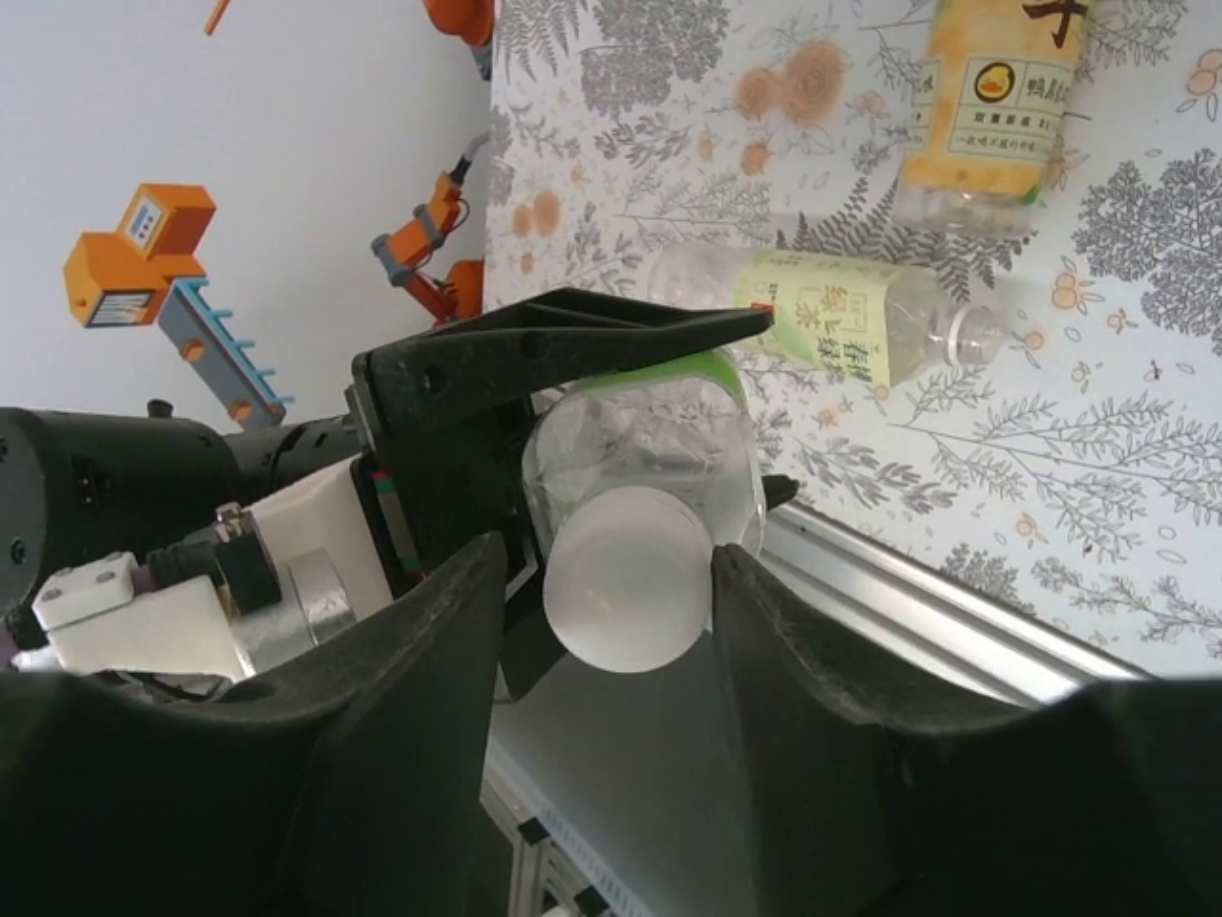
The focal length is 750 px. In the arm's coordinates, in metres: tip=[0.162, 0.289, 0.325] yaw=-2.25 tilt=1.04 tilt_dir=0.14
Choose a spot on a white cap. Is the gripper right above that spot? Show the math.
White cap: pixel (631, 577)
Spot straight below the gripper: (606, 552)
Gap right in the image ≈ 0.011 m
Gap up in the image ≈ 0.000 m
Image right, in the arm's axes = (cos(yaw), sin(yaw)) = (cos(-2.25), sin(-2.25)) = (-0.628, -0.778)
Image up, in the arm's axes = (-sin(yaw), cos(yaw)) = (0.778, -0.628)
Move = gap right * image right + gap up * image up = 0.011 * (-0.628, -0.778) + 0.000 * (0.778, -0.628) = (-0.007, -0.009) m
New position = tip + move = (0.162, 0.289) + (-0.007, -0.009) = (0.155, 0.280) m
Length of the move = sqrt((-0.007)^2 + (-0.009)^2) = 0.011 m
Lined up (within 0.02 m)? 0.011 < 0.02, so yes
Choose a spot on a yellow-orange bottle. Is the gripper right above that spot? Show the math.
Yellow-orange bottle: pixel (990, 96)
Spot straight below the gripper: (606, 552)
Gap right in the image ≈ -0.057 m (as if seen from straight overhead; perspective puts the point's pixel right of the landing spot)
Gap up in the image ≈ 0.128 m
Image right, in the arm's axes = (cos(yaw), sin(yaw)) = (cos(-2.25), sin(-2.25)) = (-0.628, -0.778)
Image up, in the arm's axes = (-sin(yaw), cos(yaw)) = (0.778, -0.628)
Move = gap right * image right + gap up * image up = -0.057 * (-0.628, -0.778) + 0.128 * (0.778, -0.628) = (0.135, -0.036) m
New position = tip + move = (0.162, 0.289) + (0.135, -0.036) = (0.297, 0.253) m
Length of the move = sqrt(0.135^2 + (-0.036)^2) = 0.140 m
Lined up (within 0.02 m)? 0.140 >= 0.02, so no
